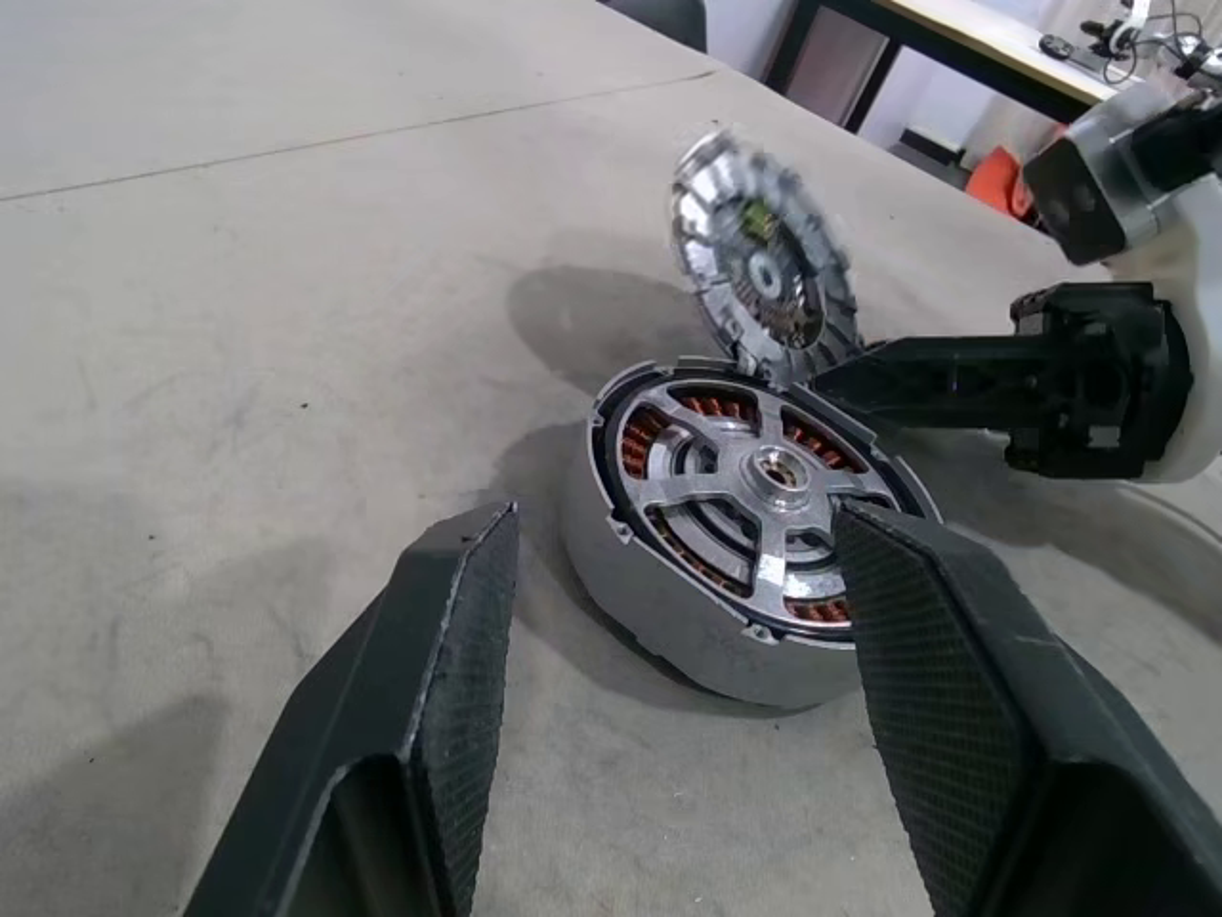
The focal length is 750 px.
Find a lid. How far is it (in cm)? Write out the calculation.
Pixel: (766, 266)
Edge pixels: (695, 146), (822, 370)
Span in the image = sqrt((822 - 695)^2 + (370 - 146)^2) = 257 px
Actual span ≈ 7.0 cm
Depth = focal length * actual span / span in the image = 750 * 7.0 / 257 = 20.4 cm
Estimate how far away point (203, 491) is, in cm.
13.8
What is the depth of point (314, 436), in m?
0.156
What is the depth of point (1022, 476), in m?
0.236
